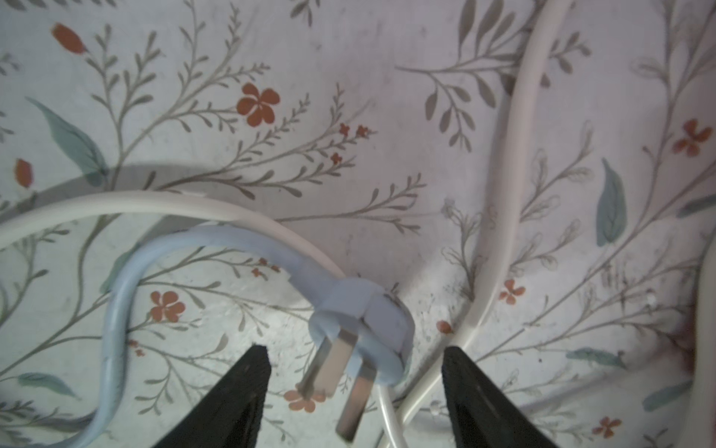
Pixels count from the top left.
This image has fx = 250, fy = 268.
How far across, left or right, is the blue plug at (364, 329) from the jaws? Reply in plain English.
Answer: 0.2 cm to the right, more or less.
Am I supposed to move up or down in my camera frame to point at the blue plug at (364, 329)? Reply in plain English.
Answer: Needs to go up.
